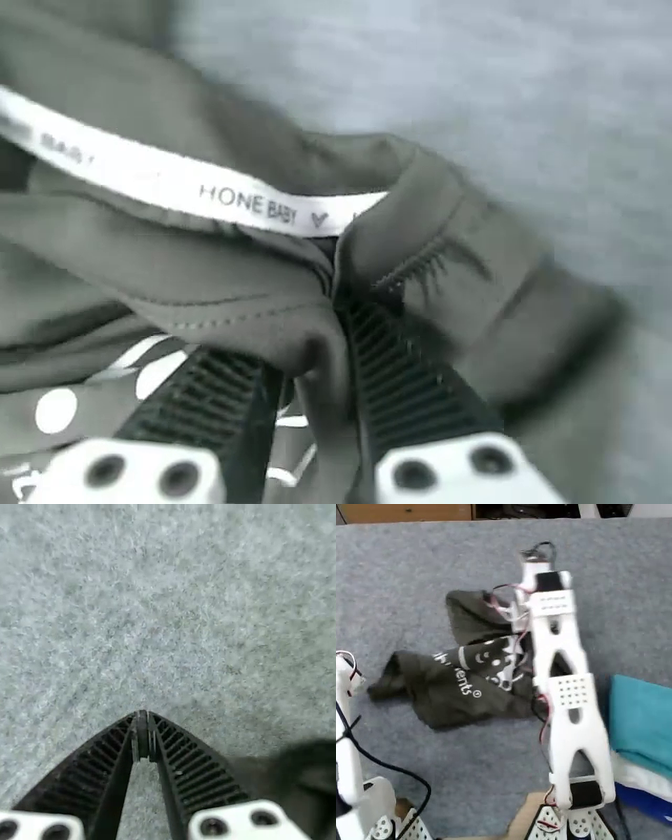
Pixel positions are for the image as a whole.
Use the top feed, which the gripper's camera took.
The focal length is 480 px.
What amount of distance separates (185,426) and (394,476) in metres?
0.038

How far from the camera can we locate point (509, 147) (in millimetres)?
112

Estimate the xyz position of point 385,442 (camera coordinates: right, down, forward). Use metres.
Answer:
(0.009, 0.034, 0.082)

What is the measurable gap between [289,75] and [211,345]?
6.4 centimetres

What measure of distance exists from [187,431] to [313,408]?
46 mm

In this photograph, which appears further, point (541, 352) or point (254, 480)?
point (541, 352)

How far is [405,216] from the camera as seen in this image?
4.55 inches

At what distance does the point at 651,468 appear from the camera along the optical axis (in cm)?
14.8

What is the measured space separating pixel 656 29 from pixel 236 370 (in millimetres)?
114

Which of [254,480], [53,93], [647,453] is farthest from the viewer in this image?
[647,453]

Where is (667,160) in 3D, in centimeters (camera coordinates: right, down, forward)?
(7.8, -2.0, 11.0)

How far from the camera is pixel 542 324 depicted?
0.128 metres

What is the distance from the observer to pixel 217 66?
11.1 centimetres

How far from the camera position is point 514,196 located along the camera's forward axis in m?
0.117

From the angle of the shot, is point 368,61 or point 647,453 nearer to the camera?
point 368,61

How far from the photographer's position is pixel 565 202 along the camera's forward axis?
11.6 centimetres

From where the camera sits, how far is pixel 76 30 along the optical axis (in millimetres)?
107
